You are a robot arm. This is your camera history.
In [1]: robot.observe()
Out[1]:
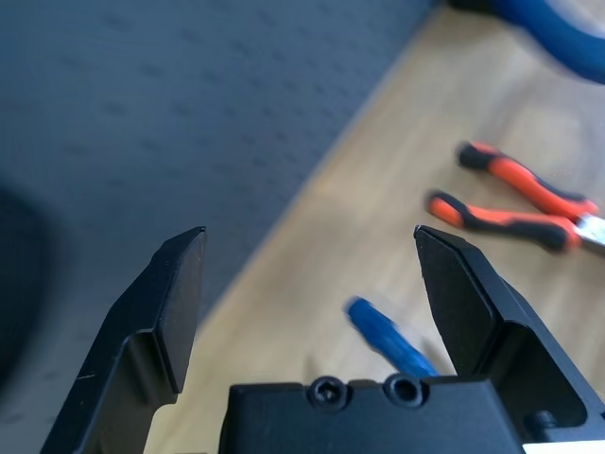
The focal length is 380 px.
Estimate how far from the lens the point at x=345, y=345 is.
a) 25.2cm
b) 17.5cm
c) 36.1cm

a

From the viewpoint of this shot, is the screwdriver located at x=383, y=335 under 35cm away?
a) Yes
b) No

a

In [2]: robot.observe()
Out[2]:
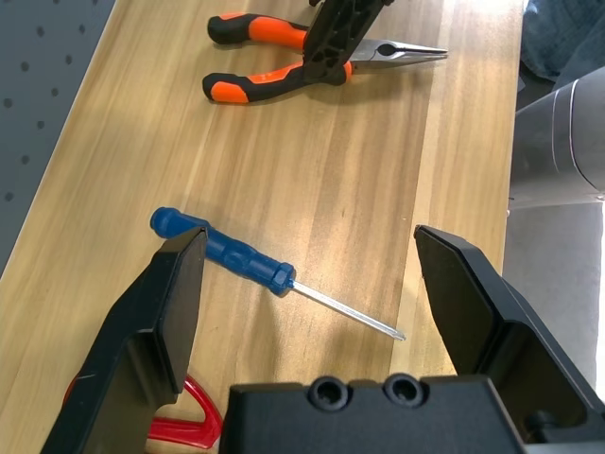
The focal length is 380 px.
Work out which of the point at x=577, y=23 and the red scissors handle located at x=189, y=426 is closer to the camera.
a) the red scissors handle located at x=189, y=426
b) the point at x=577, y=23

a

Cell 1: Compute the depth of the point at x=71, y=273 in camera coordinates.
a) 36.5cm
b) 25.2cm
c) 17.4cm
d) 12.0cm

c

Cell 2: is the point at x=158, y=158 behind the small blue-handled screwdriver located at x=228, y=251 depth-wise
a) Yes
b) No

a

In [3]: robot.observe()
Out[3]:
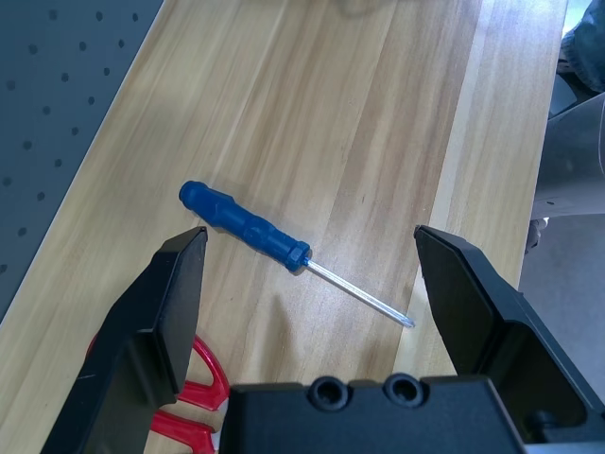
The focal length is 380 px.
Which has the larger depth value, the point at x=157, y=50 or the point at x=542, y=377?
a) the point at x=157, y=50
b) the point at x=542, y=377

a

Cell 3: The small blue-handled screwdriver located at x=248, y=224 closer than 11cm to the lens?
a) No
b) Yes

a

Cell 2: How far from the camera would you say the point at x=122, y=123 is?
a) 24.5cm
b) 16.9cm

a

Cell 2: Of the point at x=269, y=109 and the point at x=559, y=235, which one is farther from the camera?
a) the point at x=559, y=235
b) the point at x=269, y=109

a

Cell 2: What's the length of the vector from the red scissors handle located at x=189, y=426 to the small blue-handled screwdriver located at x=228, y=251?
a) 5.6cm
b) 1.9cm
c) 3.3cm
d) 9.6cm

d

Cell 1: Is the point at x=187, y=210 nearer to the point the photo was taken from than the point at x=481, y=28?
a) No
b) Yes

b

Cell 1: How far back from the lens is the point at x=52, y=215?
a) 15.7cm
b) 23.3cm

a

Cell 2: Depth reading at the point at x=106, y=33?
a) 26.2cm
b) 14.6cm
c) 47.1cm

a

